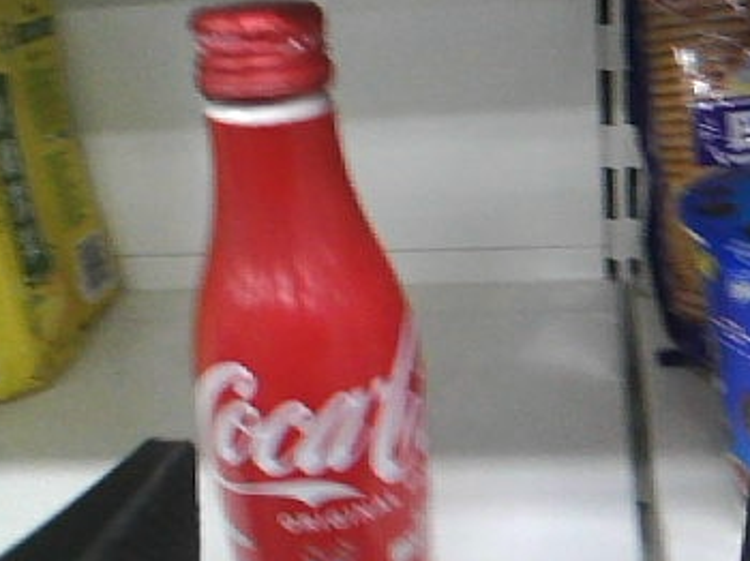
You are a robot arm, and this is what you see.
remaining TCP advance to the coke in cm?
9.8 cm
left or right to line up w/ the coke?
left
